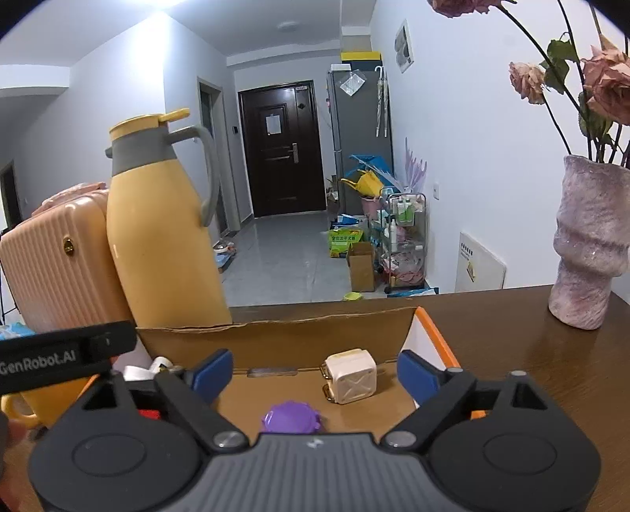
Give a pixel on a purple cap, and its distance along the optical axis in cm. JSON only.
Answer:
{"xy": [292, 419], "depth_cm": 23.9}

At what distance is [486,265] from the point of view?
1022mm

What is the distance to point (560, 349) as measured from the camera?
0.920ft

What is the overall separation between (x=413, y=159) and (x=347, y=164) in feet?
2.83

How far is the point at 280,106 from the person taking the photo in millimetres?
3879

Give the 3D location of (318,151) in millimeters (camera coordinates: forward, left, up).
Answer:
(4146, -28, 2020)

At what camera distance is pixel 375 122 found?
2.46 meters

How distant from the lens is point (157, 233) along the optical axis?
0.30 metres

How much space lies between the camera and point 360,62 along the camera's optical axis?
2.28 m

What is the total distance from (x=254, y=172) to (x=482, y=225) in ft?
13.06

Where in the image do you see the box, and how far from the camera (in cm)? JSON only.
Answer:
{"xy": [275, 338], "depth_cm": 30.5}

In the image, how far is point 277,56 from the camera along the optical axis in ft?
11.26

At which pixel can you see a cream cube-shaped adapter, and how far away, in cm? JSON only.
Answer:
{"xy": [350, 375], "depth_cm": 25.9}

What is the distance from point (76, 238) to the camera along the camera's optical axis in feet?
0.95

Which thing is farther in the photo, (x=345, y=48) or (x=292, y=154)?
(x=292, y=154)

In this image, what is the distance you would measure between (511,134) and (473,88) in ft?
1.07

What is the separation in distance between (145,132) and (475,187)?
1212mm

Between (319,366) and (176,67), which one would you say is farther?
(176,67)

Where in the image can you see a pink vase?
[591, 244]

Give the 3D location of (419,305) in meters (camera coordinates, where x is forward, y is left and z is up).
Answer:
(0.427, -0.156, -0.033)

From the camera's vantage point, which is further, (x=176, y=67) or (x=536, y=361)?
(x=176, y=67)
